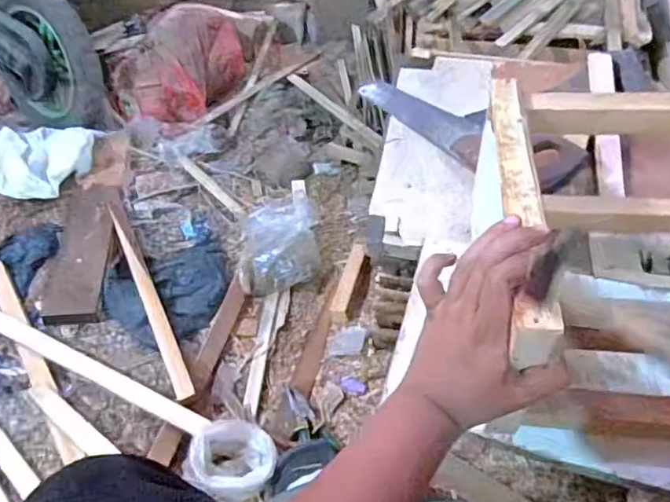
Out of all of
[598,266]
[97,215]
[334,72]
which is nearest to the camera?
[598,266]

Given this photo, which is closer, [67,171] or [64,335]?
[64,335]

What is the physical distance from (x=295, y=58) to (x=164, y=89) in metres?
0.38

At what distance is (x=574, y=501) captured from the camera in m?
0.80

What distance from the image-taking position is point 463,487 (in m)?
0.79

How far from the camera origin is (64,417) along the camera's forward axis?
2.949 ft

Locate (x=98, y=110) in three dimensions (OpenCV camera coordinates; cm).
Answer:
(-60.3, -35.9, 142.7)

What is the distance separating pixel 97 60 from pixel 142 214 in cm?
44.5

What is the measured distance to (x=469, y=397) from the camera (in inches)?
16.87

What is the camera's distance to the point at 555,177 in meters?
0.72

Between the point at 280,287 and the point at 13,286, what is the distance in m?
0.52

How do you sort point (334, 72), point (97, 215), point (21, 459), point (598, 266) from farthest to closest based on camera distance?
point (334, 72) > point (97, 215) > point (21, 459) > point (598, 266)

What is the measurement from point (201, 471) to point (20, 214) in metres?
0.79

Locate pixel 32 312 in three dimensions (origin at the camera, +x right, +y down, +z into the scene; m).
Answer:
(-0.564, 0.114, 1.052)

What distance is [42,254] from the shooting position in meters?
1.14

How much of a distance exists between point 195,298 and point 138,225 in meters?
0.28

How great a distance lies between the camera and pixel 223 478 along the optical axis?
2.646ft

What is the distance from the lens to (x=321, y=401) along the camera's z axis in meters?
0.91

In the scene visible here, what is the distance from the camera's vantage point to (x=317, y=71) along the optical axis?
61.13 inches

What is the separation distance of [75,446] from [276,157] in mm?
769

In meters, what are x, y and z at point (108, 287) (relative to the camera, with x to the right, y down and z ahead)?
(-0.439, 0.070, 1.094)

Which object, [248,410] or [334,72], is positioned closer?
[248,410]

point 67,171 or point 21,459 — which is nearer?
point 21,459
